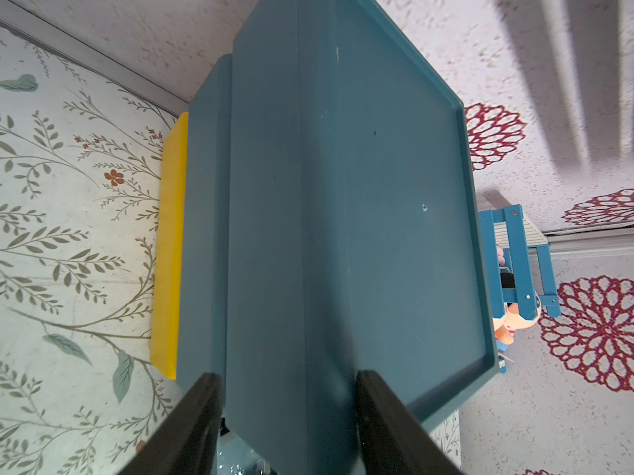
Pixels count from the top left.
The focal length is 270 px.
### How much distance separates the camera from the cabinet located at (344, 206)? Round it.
Approx. 4 inches

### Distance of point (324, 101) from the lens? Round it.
Approx. 4 inches

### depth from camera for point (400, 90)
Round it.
Approx. 7 inches

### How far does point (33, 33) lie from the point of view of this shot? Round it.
Approx. 8 inches

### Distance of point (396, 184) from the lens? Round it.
Approx. 6 inches

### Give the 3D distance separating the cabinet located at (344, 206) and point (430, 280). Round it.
Approx. 4 inches

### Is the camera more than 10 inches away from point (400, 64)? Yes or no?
No

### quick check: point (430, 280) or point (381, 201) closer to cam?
Point (381, 201)

